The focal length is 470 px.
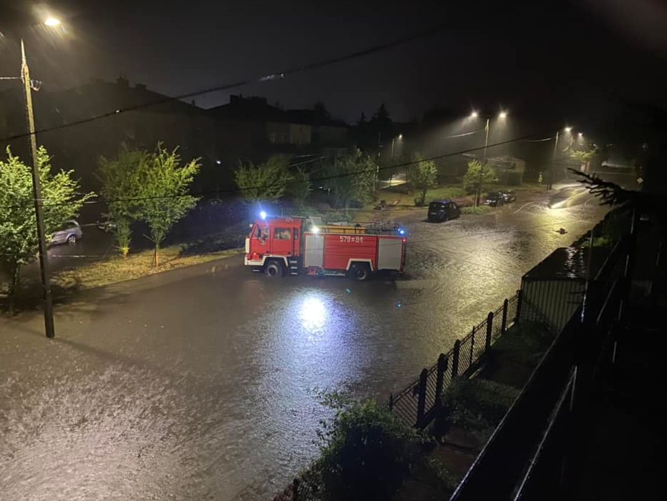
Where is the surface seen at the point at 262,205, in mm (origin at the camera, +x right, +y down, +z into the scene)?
(-4373, -2725, 28840)

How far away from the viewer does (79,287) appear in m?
17.3

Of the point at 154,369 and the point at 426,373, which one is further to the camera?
the point at 154,369

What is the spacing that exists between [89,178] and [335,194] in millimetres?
19955

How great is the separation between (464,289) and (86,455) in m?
14.3

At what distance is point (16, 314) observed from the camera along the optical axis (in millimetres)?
14336

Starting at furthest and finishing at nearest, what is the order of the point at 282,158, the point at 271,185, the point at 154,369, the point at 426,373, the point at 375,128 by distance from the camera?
the point at 375,128 > the point at 282,158 > the point at 271,185 > the point at 154,369 > the point at 426,373

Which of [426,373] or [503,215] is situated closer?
[426,373]

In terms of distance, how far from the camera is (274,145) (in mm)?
51099

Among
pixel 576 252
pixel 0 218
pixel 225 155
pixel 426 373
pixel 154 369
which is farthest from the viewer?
pixel 225 155

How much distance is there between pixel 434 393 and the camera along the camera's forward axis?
10235 mm

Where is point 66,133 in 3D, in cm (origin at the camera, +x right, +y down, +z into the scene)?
(-2287, -999, 4033)

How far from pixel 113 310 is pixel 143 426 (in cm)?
731

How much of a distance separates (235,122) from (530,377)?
2007 inches

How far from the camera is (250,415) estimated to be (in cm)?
939

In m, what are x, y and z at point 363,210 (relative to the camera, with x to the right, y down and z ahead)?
(2.47, -3.31, 39.37)

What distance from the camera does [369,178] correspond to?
39205mm

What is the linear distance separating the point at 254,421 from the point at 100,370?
4343 millimetres

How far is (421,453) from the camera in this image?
7332 mm

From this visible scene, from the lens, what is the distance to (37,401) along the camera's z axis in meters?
9.56

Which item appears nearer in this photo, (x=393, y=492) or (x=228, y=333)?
(x=393, y=492)

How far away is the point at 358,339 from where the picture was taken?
13.4 m

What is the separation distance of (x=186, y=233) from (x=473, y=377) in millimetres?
22170
